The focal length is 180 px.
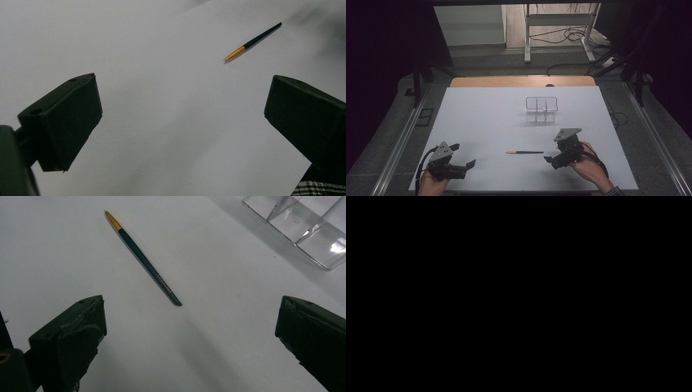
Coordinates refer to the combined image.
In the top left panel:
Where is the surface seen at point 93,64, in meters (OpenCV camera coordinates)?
(-0.098, -0.042, 0.216)

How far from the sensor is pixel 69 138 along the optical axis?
6.7 cm

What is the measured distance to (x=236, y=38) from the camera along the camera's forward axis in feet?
0.870

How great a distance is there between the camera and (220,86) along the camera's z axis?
8.38 inches

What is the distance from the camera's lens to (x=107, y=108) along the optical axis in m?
0.184

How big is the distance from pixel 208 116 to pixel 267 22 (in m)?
0.219

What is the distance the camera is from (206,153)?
0.549ft

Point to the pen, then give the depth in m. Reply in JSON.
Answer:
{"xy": [252, 42], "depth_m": 0.257}

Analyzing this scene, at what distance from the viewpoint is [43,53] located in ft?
0.718

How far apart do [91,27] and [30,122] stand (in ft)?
0.776

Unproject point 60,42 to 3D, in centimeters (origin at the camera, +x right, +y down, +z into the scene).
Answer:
(-15.0, -7.4, 23.2)

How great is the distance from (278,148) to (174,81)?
0.430 ft

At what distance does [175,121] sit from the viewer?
183 millimetres

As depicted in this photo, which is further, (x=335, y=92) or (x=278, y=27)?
(x=278, y=27)

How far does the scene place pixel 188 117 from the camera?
187mm

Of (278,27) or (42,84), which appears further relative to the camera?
(278,27)

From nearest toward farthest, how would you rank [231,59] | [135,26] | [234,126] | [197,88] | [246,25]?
[234,126]
[197,88]
[231,59]
[135,26]
[246,25]

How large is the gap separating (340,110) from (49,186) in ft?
0.613
